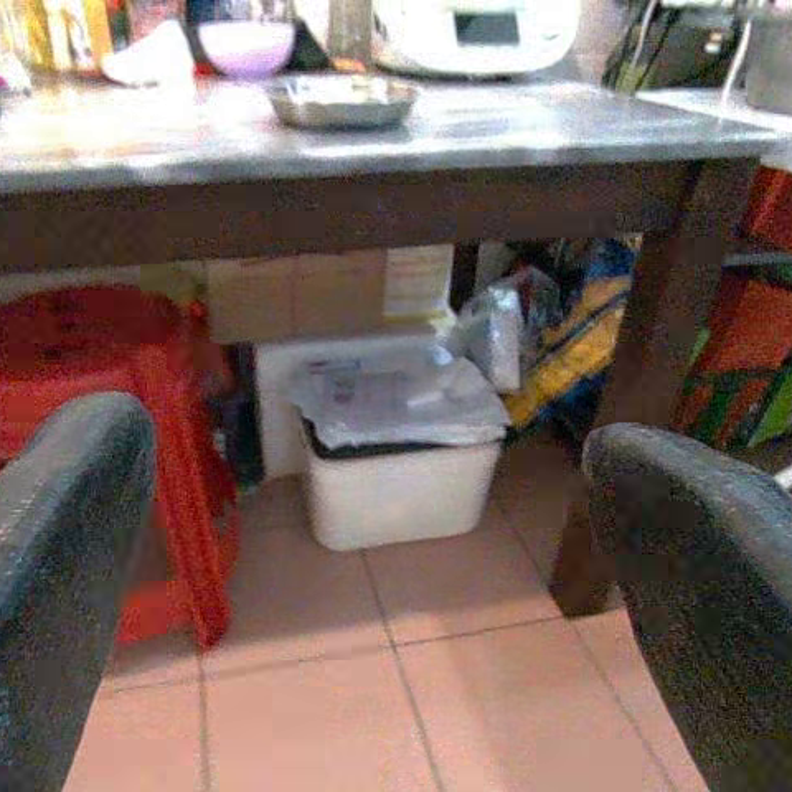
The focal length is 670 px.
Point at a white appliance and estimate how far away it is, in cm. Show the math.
Location: (421, 37)
Edges: (372, 38), (575, 38)
Size in the image = 575 - 372 = 203 px
True size: about 28.8 cm
Depth = focal length * true size / size in the image = 670 * 28.8 / 203 = 95.1 cm
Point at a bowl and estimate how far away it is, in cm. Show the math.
Location: (249, 50)
Edges: (203, 50), (291, 50)
Size in the image = 291 - 203 = 88 px
True size: about 12.5 cm
Depth = focal length * true size / size in the image = 670 * 12.5 / 88 = 95.2 cm
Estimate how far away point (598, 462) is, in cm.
9.8
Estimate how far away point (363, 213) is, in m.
0.60
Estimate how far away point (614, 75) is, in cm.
118.8
